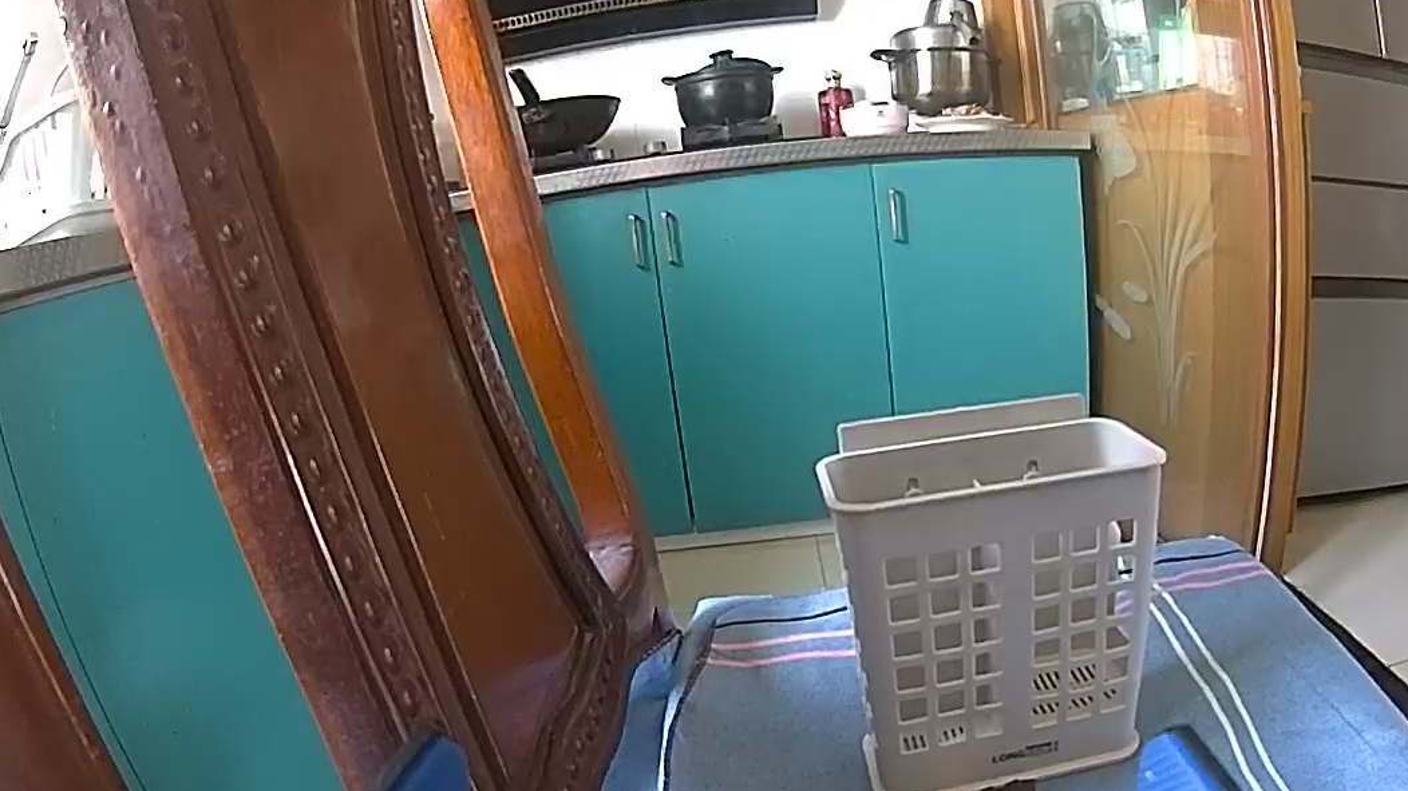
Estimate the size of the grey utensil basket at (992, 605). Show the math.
Real span: about 17.4 cm
Edge pixels: (984, 430), (1044, 777)
Span in pixels = sqrt((1044 - 984)^2 + (777 - 430)^2) = 352 px
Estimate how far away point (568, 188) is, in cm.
144.4
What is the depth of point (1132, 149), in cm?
132.6
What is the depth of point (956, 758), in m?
0.373
